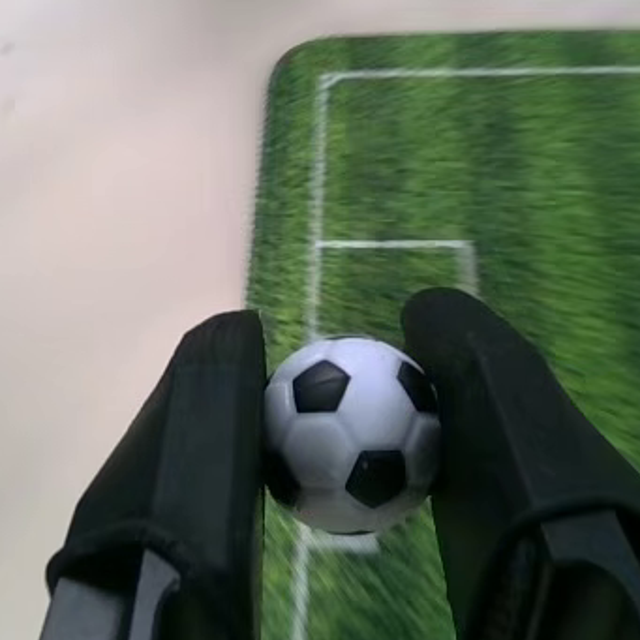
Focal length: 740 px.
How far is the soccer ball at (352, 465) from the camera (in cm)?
8.2
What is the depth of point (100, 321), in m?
0.159
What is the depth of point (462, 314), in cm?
8.6
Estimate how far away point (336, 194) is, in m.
0.171
